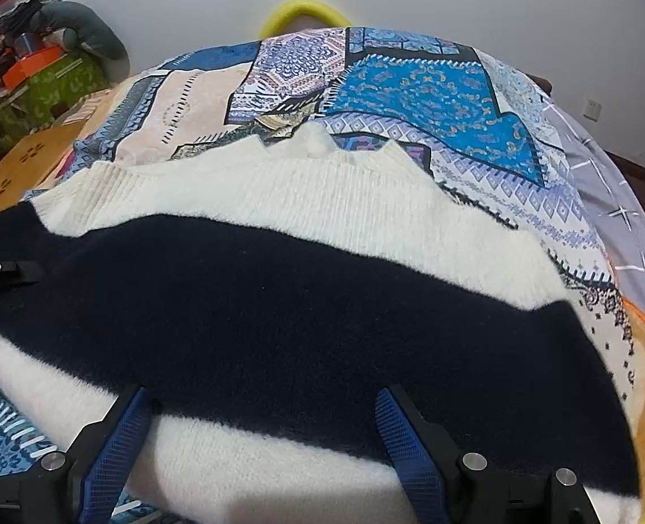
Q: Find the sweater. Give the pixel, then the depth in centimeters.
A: column 271, row 312, 14 cm
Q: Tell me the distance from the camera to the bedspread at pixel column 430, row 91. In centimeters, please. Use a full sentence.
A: The camera sees the bedspread at pixel column 430, row 91 at a depth of 44 cm.
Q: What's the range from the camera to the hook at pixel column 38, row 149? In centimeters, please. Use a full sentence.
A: I can't answer that: there isn't a hook in the photo.
